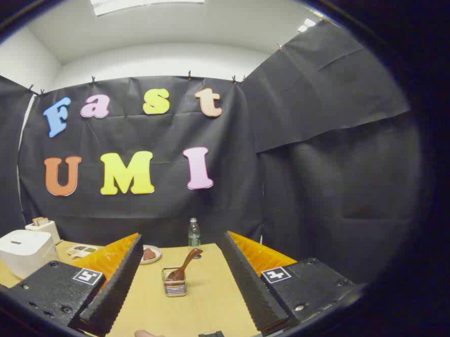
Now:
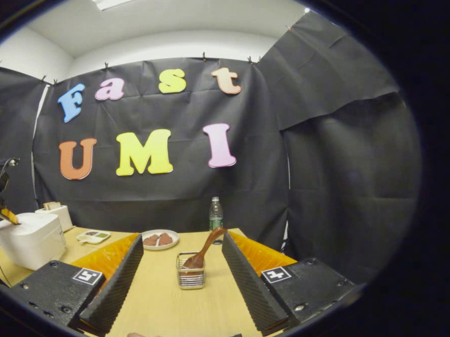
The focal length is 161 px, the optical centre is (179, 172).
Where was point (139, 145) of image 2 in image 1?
[122, 165]
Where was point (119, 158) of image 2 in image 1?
[103, 177]
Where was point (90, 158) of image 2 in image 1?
[75, 176]
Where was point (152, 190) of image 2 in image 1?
[134, 209]
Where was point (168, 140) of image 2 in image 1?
[150, 162]
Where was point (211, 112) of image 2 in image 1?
[192, 135]
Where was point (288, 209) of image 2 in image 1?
[262, 226]
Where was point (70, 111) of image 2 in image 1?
[55, 126]
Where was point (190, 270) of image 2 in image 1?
[173, 282]
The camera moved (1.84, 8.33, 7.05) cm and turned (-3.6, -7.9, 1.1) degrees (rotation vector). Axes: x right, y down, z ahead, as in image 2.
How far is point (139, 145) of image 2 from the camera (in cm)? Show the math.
In image 1: (122, 165)
Lens distortion: too large to triangulate
Depth by eye ≈ 95.9 cm
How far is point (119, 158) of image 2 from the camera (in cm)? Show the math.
In image 1: (103, 177)
Lens distortion: too large to triangulate
Depth by eye ≈ 94.0 cm
